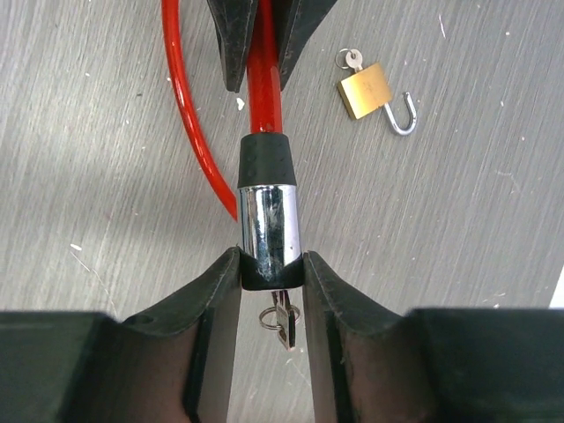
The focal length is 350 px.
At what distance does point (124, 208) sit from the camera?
291mm

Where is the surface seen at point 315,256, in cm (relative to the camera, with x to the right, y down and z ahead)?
(1.5, 1.6, 13.5)

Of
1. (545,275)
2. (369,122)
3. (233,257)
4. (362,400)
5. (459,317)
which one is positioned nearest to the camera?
(459,317)

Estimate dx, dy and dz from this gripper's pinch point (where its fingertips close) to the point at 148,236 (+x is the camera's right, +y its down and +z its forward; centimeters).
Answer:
(-11.0, 0.1, 15.1)

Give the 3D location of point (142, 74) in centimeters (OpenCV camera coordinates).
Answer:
(-11.0, -11.5, 28.1)

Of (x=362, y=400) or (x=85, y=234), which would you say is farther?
(x=85, y=234)

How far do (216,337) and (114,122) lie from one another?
244 millimetres

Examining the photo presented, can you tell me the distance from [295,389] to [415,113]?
32.3cm

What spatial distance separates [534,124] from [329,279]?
470 mm

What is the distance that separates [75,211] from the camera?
27.9cm

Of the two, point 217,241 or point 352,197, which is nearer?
point 217,241

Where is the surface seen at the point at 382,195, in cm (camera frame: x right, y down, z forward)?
(11.3, -2.2, 37.3)

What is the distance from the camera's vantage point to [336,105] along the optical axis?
0.341 m

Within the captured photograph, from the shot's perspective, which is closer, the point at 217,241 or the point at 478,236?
the point at 217,241

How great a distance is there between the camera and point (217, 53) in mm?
297

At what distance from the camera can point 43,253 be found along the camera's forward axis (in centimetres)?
27.6

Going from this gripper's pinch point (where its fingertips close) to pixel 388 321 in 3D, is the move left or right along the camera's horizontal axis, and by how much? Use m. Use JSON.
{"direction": "right", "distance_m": 0.026}

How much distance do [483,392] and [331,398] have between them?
0.059 meters

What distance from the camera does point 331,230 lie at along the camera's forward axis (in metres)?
0.359

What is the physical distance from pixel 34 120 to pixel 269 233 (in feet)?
0.782

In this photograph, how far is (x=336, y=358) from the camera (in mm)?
76

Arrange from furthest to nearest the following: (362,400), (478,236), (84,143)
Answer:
(478,236), (84,143), (362,400)

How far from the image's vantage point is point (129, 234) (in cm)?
29.5

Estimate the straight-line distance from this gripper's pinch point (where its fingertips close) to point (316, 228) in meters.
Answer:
0.208

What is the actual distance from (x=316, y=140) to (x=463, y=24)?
0.219 meters

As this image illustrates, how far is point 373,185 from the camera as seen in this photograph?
36.8cm

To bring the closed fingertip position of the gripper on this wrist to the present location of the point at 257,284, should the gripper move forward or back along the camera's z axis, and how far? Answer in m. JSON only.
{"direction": "back", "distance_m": 0.020}
